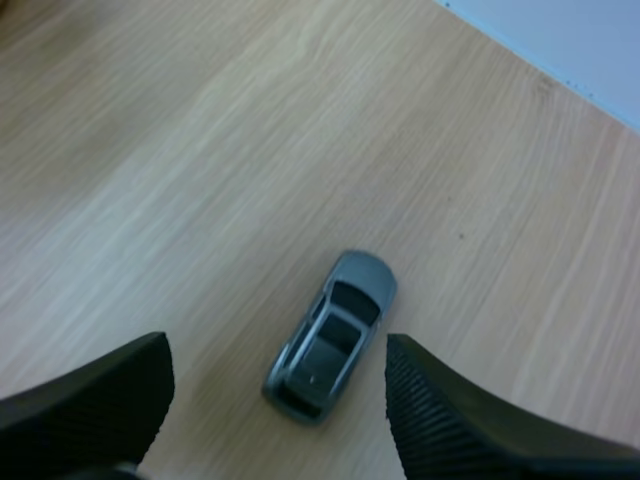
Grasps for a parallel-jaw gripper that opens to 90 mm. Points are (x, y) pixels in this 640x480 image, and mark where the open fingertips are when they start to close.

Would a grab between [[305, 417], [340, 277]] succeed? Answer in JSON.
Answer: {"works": false, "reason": "finger_hits_object"}

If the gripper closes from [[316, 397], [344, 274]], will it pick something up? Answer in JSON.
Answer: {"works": false, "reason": "too_narrow"}

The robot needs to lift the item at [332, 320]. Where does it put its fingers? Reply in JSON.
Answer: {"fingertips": [[279, 299], [383, 366]]}

